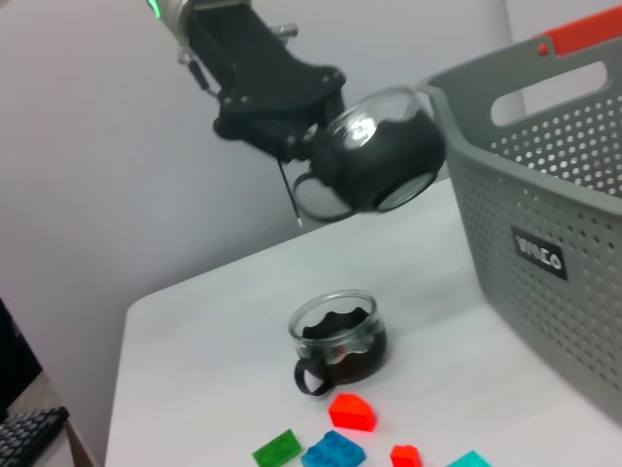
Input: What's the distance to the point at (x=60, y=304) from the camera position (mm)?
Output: 806
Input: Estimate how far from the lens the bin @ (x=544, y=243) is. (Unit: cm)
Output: 34.9
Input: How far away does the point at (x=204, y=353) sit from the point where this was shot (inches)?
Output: 23.6
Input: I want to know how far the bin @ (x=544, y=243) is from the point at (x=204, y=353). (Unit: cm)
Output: 37.2
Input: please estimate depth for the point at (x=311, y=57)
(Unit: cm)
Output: 77.9
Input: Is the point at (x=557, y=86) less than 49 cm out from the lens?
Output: no
